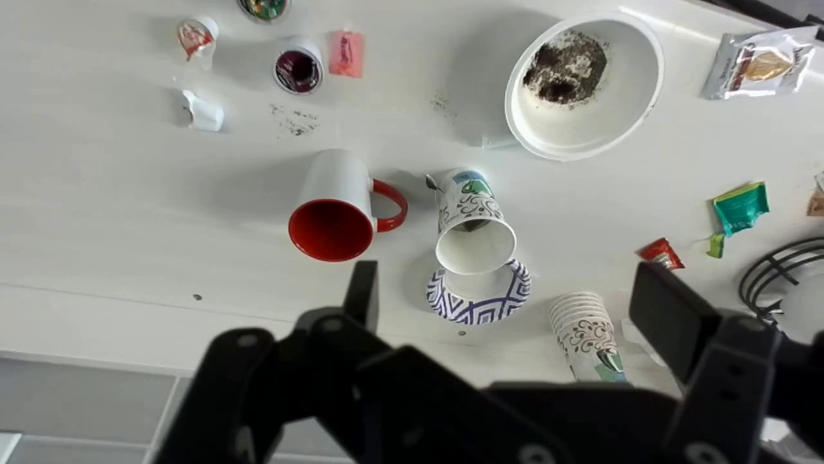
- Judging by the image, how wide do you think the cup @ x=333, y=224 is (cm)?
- Roughly 9.4 centimetres.
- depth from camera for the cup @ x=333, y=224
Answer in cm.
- Roughly 55.1 centimetres.
